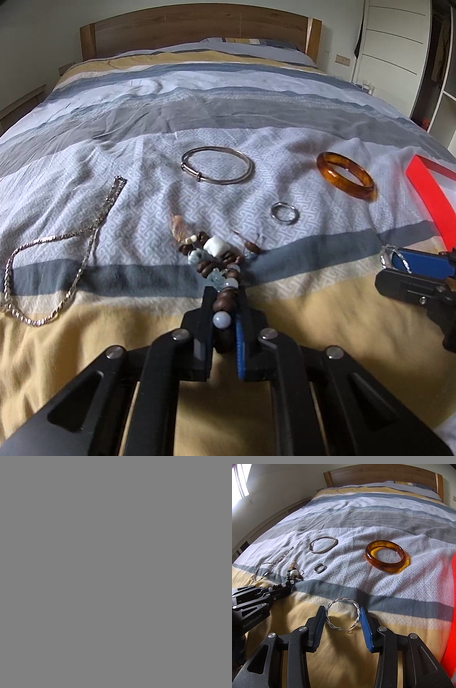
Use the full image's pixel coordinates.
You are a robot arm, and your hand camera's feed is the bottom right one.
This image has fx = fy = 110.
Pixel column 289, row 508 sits 1.285 m from the camera.
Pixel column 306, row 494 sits 1.458 m from the camera.
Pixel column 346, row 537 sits 0.231 m from the camera.
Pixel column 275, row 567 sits 0.223 m from the camera.
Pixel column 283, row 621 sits 0.126 m from the camera.
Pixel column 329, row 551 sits 0.211 m from the camera.
